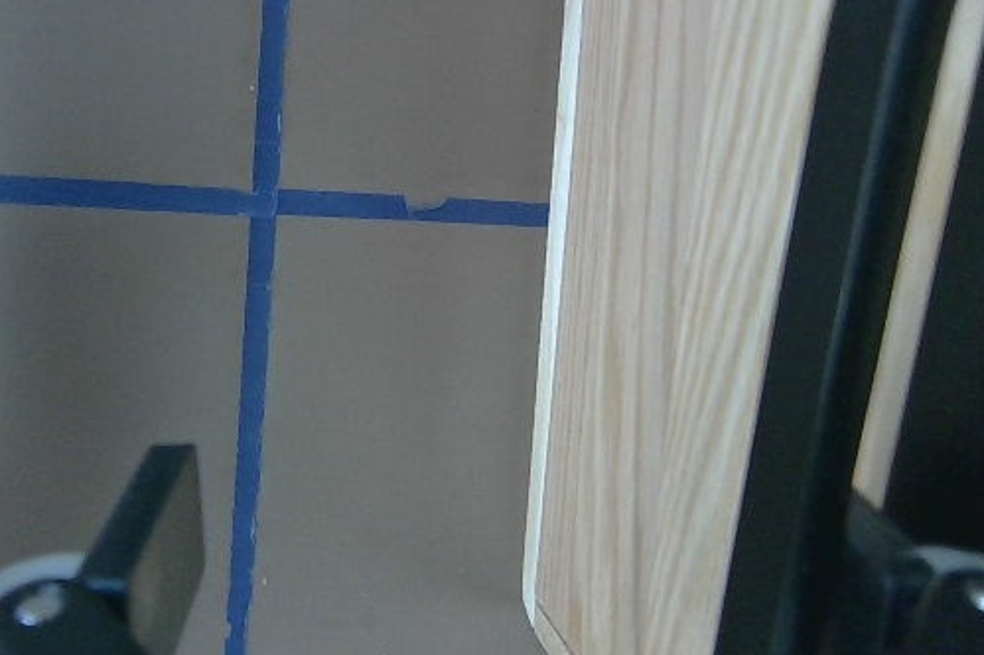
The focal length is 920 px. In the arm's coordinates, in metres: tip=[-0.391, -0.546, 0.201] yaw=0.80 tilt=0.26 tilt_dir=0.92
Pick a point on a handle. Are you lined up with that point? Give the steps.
Handle: pixel (825, 365)
Going straight down, the gripper lands at: (317, 259)
Gap right in the image ≈ 0.027 m
Gap up in the image ≈ 0.031 m (measured in the arm's xy plane; from this camera angle, the point appears below the landing spot)
Image right, in the arm's axes = (cos(yaw), sin(yaw)) = (cos(0.80), sin(0.80)) = (0.697, 0.717)
Image up, in the arm's axes = (-sin(yaw), cos(yaw)) = (-0.717, 0.697)
Move = gap right × image right + gap up × image up = 0.027 × (0.697, 0.717) + 0.031 × (-0.717, 0.697) = (-0.003, 0.041) m
Goal = tip + move = (-0.391, -0.546) + (-0.003, 0.041) = (-0.394, -0.505) m
Length of the move = √((-0.003)² + 0.041²) = 0.041 m
Lined up (within 0.02 m)? 0.041 ≥ 0.02, so no
